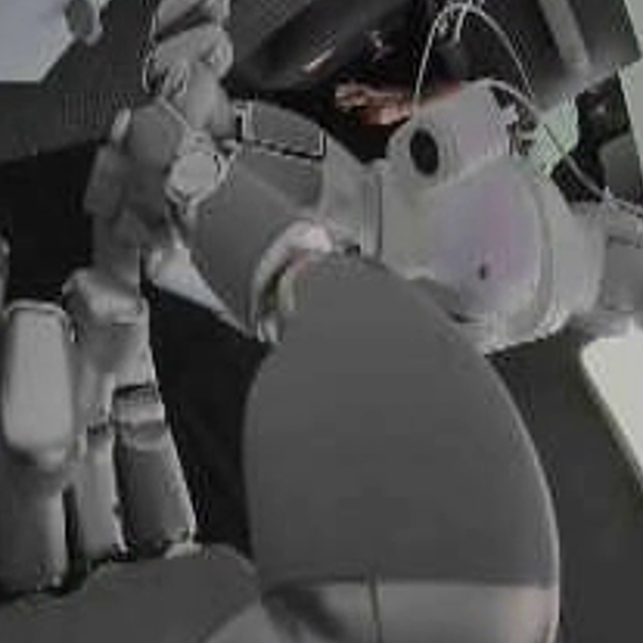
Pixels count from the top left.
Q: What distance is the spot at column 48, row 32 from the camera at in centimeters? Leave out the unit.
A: 20.6
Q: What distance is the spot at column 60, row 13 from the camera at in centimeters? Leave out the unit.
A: 19.9
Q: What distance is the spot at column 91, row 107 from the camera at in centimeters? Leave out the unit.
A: 38.4
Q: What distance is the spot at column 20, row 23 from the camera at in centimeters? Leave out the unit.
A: 17.4
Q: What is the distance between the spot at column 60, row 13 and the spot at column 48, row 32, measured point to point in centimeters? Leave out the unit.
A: 1.6
